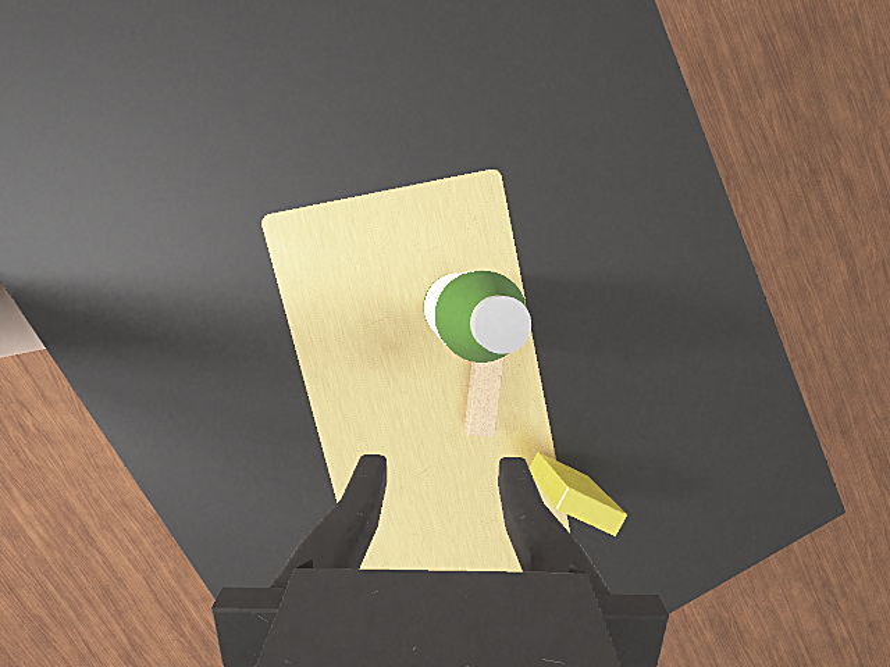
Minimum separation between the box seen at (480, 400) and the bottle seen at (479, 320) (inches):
0.2 inches
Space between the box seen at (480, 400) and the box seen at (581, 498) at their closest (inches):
2.0 inches
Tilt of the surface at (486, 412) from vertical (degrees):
90°
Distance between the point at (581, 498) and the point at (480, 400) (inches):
4.4 inches
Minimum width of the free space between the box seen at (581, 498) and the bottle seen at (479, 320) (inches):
5.1 inches
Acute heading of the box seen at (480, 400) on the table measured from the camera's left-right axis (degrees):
84°
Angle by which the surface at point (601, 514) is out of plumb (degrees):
90°
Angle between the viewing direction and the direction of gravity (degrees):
10°
